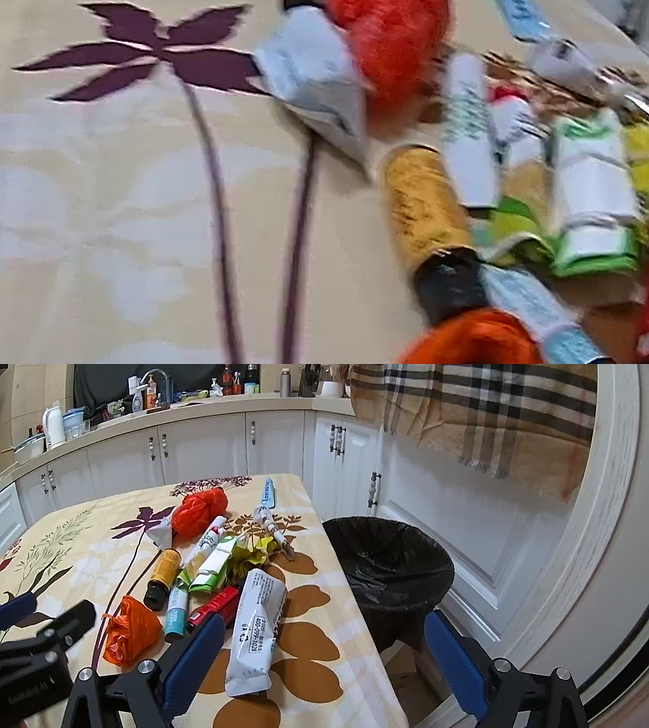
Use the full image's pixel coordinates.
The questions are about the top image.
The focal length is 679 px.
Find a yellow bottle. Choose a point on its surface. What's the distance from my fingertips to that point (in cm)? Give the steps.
Where the fingertips would meet: at (293, 362), depth ≈ 13.1 cm
Yellow bottle: at (429, 220), depth ≈ 20.8 cm
Ahead = object depth − fingertip depth = 20.8 − 13.1 = 7.7 cm
Right of the fingertips ≈ 4.2 cm
Down from the fingertips ≈ -2.4 cm
Distance = √(ahead² + right² + down²) = √(7.7² + 4.2² + (-2.4)²) = 9.1 cm
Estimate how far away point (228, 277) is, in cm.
21.5
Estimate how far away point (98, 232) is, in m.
0.227
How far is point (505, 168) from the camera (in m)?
0.238
